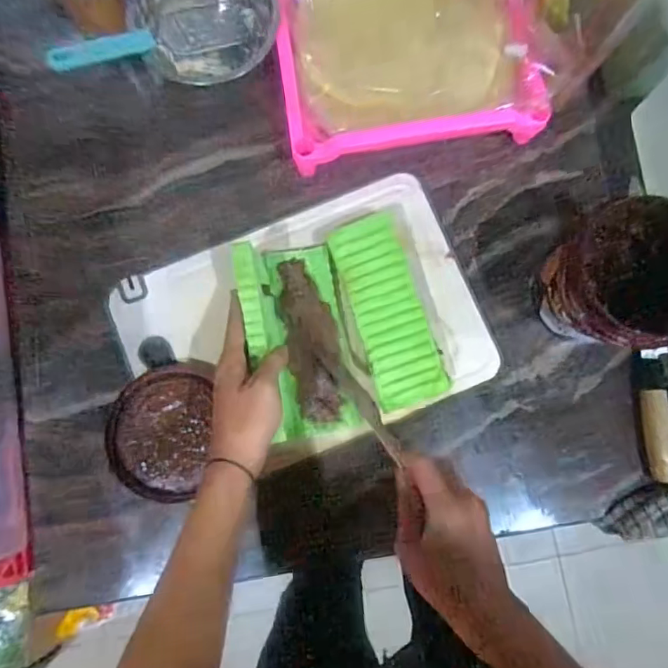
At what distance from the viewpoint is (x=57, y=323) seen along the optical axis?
1.767ft

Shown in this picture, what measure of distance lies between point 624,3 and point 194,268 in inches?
18.27

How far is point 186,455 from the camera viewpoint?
510mm

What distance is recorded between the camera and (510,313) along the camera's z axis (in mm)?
540

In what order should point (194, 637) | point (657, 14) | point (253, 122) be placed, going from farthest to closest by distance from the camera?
point (253, 122) → point (657, 14) → point (194, 637)

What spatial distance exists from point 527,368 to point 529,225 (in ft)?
0.52

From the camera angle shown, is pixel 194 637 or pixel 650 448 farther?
pixel 650 448

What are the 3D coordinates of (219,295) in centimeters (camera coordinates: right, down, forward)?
(-11.9, -4.1, 53.6)

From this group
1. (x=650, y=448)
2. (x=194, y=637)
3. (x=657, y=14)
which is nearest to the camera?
(x=194, y=637)

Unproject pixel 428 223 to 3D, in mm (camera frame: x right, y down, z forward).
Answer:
(102, -119, 552)

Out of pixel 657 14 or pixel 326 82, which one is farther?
pixel 326 82

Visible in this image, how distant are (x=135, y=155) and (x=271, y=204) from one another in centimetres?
15.5

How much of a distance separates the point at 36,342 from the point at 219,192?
9.93 inches

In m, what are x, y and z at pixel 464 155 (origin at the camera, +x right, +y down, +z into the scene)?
(0.143, -0.197, 0.563)

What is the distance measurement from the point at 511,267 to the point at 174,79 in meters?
0.42

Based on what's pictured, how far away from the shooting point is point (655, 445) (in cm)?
52.0

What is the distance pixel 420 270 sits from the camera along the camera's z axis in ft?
1.80

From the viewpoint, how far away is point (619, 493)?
522 millimetres

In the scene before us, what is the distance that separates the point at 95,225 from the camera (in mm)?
548

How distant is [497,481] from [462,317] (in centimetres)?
17.2

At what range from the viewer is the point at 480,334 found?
53.7 cm

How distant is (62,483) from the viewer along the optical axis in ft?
1.83

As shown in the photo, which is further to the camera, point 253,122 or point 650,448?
point 253,122
